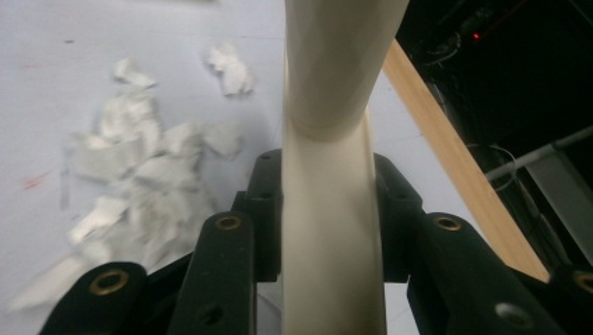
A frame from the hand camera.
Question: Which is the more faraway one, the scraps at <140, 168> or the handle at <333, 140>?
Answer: The farther one is the scraps.

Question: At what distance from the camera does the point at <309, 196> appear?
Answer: 87mm.

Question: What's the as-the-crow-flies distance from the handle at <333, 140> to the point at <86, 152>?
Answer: ~136mm

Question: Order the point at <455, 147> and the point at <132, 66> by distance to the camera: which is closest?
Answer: The nearer one is the point at <132, 66>.

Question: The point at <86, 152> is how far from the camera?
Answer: The camera is 158mm from the point at <86, 152>.

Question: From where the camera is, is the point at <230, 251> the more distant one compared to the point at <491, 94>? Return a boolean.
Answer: False

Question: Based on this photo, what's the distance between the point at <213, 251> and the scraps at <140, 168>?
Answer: About 125mm.

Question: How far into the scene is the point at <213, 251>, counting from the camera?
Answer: Estimated at 63mm.

